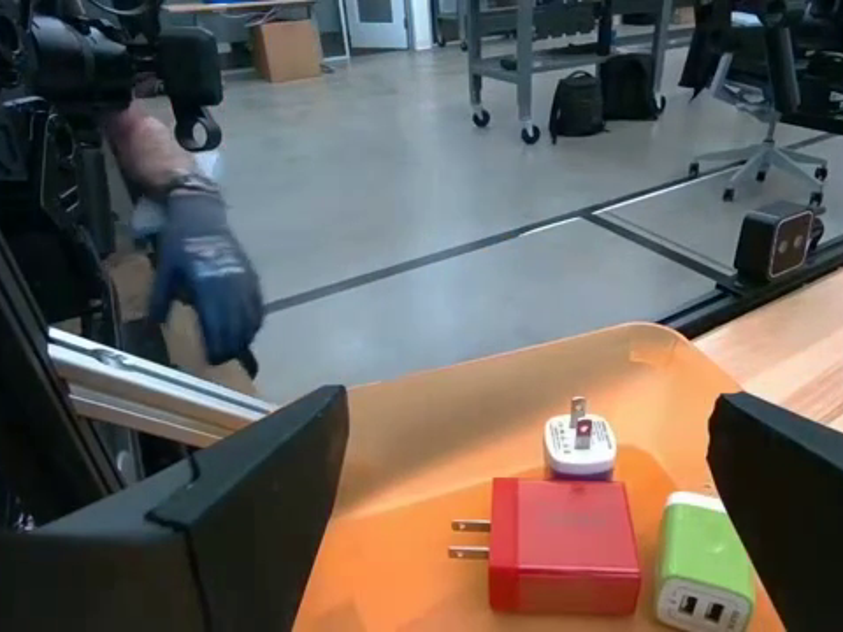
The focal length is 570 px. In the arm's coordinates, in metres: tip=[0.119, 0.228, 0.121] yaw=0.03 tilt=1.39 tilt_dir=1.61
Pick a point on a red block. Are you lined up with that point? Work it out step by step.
Red block: pixel (562, 564)
Spot straight below the gripper: below the picture
Gap right in the picture ~ 0.015 m
Gap up in the picture ~ 0.044 m
Picture right, in the arm's axes = (cos(yaw), sin(yaw)) = (cos(0.03), sin(0.03)) = (1.000, 0.030)
Picture up, in the arm's axes = (-sin(yaw), cos(yaw)) = (-0.030, 1.000)
Move = gap right * picture right + gap up * picture up = 0.015 * (1.000, 0.030) + 0.044 * (-0.030, 1.000) = (0.014, 0.044) m
New position = tip + move = (0.119, 0.228) + (0.014, 0.044) = (0.133, 0.272) m
Distance to move = sqrt(0.014**2 + 0.044**2) = 0.046 m
Lined up (within 0.02 m)? 0.046 >= 0.02, so no
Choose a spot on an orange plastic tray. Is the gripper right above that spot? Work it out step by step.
Orange plastic tray: pixel (446, 423)
Spot straight below the gripper: below the picture
Gap right in the picture ~ -0.029 m
Gap up in the picture ~ 0.109 m
Picture right, in the arm's axes = (cos(yaw), sin(yaw)) = (cos(0.03), sin(0.03)) = (1.000, 0.030)
Picture up, in the arm's axes = (-sin(yaw), cos(yaw)) = (-0.030, 1.000)
Move = gap right * picture right + gap up * picture up = -0.029 * (1.000, 0.030) + 0.109 * (-0.030, 1.000) = (-0.032, 0.108) m
New position = tip + move = (0.119, 0.228) + (-0.032, 0.108) = (0.087, 0.336) m
Distance to move = sqrt((-0.032)**2 + 0.108**2) = 0.113 m
Lined up (within 0.02 m)? 0.113 >= 0.02, so no
